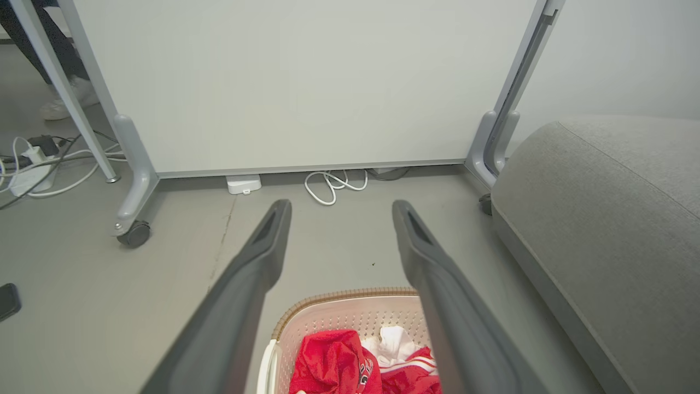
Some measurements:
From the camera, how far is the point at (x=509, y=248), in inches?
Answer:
23.9
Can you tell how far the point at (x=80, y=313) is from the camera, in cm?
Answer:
48.8
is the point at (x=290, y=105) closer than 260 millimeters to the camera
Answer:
No.
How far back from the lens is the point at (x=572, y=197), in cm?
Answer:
43.8
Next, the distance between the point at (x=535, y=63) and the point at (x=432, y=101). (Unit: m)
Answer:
0.284
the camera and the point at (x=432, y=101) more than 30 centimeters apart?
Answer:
Yes.
